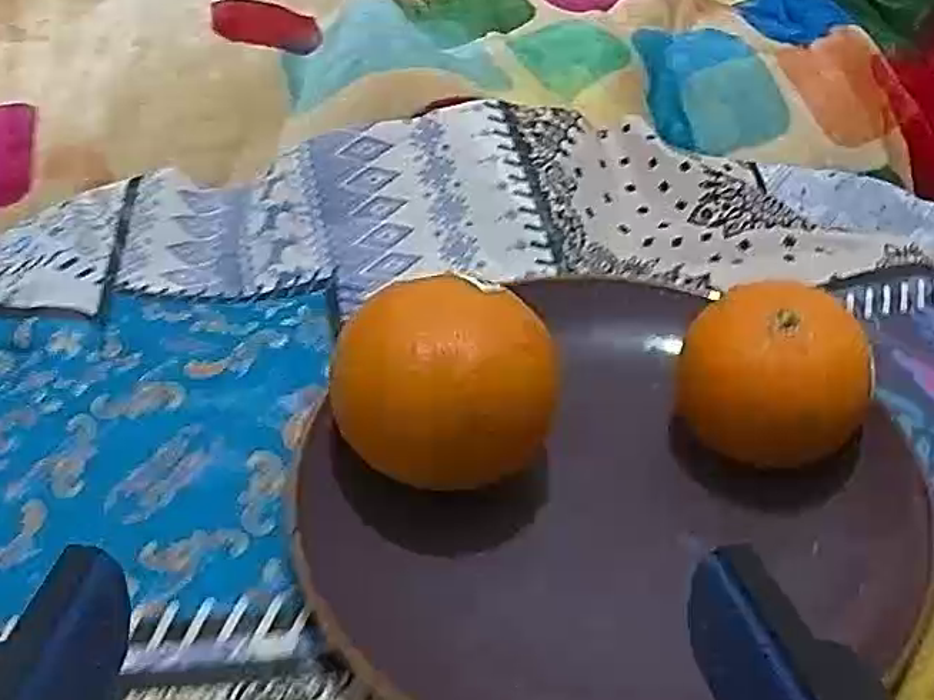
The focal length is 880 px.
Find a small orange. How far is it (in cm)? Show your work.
Position in the image: (444, 369)
Endpoints: (333, 355), (553, 410)
Apparent span = sqrt((553 - 333)^2 + (410 - 355)^2) = 227 px
True span ≈ 6.4 cm
Depth = focal length * true span / apparent span = 880 * 6.4 / 227 = 24.8 cm
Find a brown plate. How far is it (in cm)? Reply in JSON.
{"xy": [516, 615], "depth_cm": 23.0}
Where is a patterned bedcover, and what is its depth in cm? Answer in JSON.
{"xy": [110, 376], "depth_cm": 30.3}
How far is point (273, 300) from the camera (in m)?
0.440
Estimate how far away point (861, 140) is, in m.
0.565
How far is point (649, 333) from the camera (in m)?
0.306
